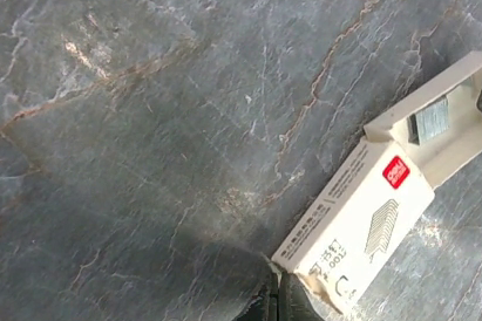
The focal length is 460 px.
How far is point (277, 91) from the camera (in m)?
0.133
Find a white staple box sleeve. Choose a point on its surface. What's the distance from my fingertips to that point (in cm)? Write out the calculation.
Where the fingertips would meet: at (277, 285), depth ≈ 14.9 cm
White staple box sleeve: at (372, 203), depth ≈ 14.5 cm
Forward = object depth - fingertip depth = 14.5 - 14.9 = -0.4 cm
Right of the fingertips ≈ 3.0 cm
Down from the fingertips ≈ -2.7 cm
Distance = √(forward² + right² + down²) = √((-0.4)² + 3.0² + (-2.7)²) = 4.1 cm
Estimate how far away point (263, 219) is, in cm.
14.4
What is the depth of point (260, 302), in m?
0.116
